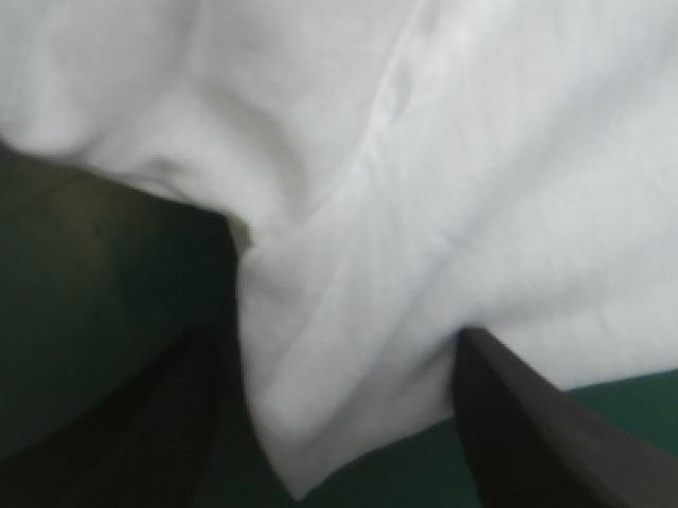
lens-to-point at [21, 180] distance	0.108 meters
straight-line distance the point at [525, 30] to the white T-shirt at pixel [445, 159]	0.028 meters
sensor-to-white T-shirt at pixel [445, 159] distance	0.105 meters
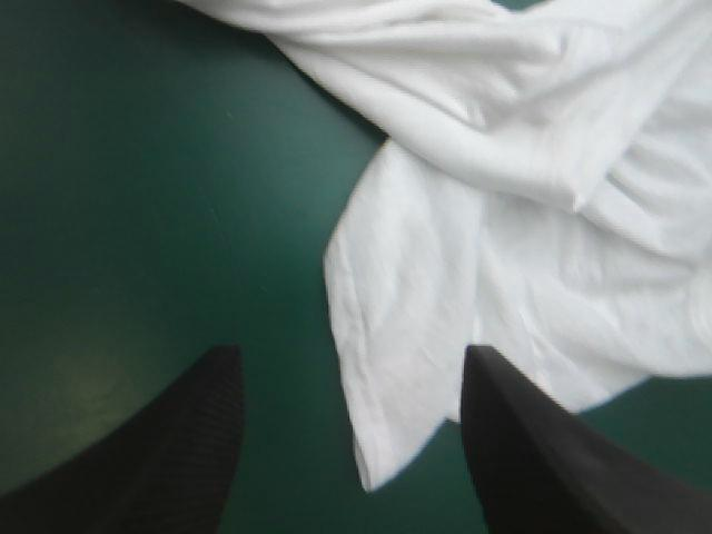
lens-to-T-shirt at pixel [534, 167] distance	0.295 meters
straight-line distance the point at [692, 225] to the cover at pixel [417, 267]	0.154 meters
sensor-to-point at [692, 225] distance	0.308 meters
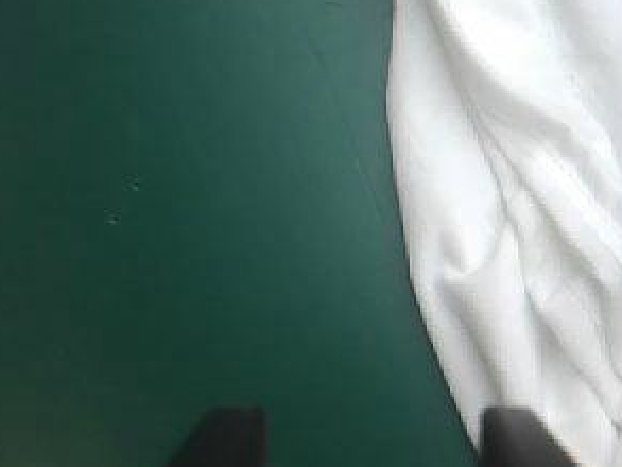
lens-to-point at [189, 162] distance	0.350 meters
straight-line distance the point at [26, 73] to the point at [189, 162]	0.064 meters
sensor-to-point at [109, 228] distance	0.350 meters
